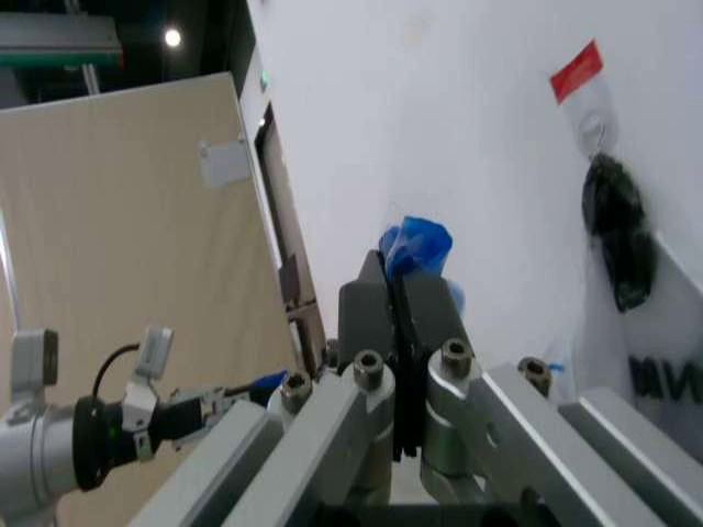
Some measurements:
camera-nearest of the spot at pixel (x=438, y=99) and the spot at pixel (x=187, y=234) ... spot at pixel (x=438, y=99)
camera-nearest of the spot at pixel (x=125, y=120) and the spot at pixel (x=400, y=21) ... spot at pixel (x=400, y=21)
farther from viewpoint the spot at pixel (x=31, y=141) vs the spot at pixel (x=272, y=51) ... spot at pixel (x=31, y=141)
